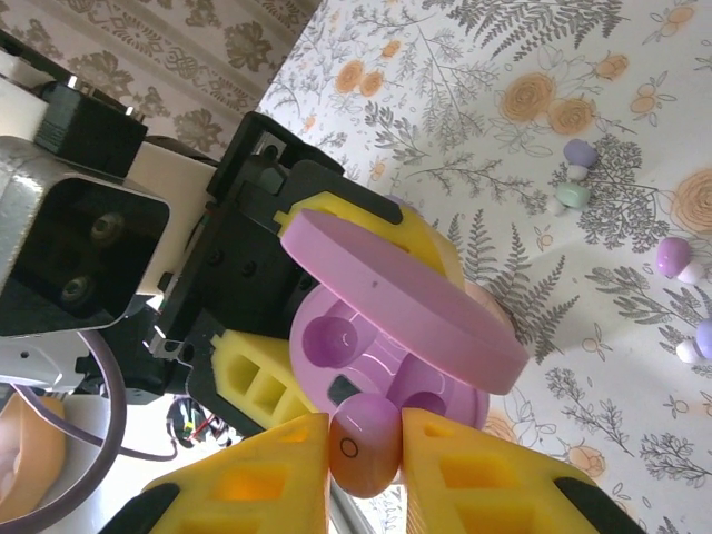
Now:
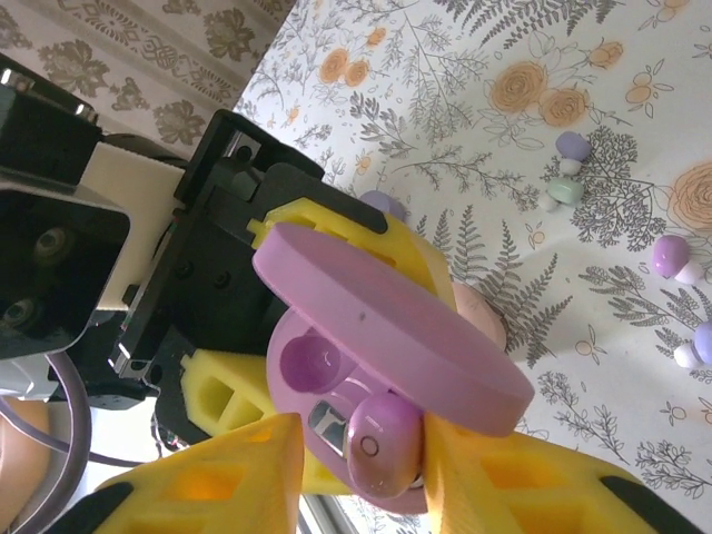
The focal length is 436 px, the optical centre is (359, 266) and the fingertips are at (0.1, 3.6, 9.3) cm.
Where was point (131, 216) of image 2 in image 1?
[171, 207]
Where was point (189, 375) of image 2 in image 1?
[219, 353]
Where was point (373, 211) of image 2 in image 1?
[390, 204]
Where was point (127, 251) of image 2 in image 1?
[165, 239]
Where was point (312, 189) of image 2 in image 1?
[334, 184]
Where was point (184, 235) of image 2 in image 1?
[215, 226]
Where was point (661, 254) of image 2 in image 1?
[664, 255]
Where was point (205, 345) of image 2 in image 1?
[233, 326]
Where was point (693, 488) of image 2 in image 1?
[695, 478]
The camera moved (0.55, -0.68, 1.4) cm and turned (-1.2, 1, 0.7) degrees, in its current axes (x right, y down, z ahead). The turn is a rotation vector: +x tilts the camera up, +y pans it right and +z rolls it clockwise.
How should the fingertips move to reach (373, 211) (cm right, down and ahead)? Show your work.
Match in image 1: (390, 204)
Lens distortion: small
With the camera's turn undone = (390, 204) rotated by (1.2, -1, -0.7) degrees = (382, 194)
Disparity in y = 194 - 211 = -17 px
Pixels from centre = 194 - 266 = -72 px
Depth = (focal length × move down - pixels from centre × move ahead) / disparity = (436 × (-0.68) - (-72) × 1.4) / (-17) = (-296.48 - (-100.8)) / (-17) = -195.68 / (-17) = 11.5 cm
Right of the camera = (x - centre x) × depth / focal length = (373 - 359) × 11.5 / 436 = 0.4 cm
Down from the camera = (y - centre y) × depth / focal length = (211 - 266) × 11.5 / 436 = -1.5 cm
Offset = (right, down, depth) - fingertips = (0.4, -1.5, 11.5) - (0.1, 3.6, 9.3) = (0.3, -5.1, 2.2) cm
Between the fingers? no
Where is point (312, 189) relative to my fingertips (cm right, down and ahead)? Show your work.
Match in image 1: (334, 184)
Lens distortion: small
With the camera's turn undone = (334, 184) rotated by (1.2, -1, -0.7) degrees = (325, 175)
Disparity in y = 175 - 189 = -14 px
Pixels from centre = 175 - 266 = -91 px
Depth = (focal length × move down - pixels from centre × move ahead) / disparity = (436 × (-0.68) - (-91) × 1.4) / (-14) = (-296.48 - (-127.4)) / (-14) = -169.08 / (-14) = 12.1 cm
Right of the camera = (x - centre x) × depth / focal length = (312 - 359) × 12.1 / 436 = -1.3 cm
Down from the camera = (y - centre y) × depth / focal length = (189 - 266) × 12.1 / 436 = -2.1 cm
Offset = (right, down, depth) - fingertips = (-1.3, -2.1, 12.1) - (0.1, 3.6, 9.3) = (-1.4, -5.7, 2.8) cm
Between the fingers? no
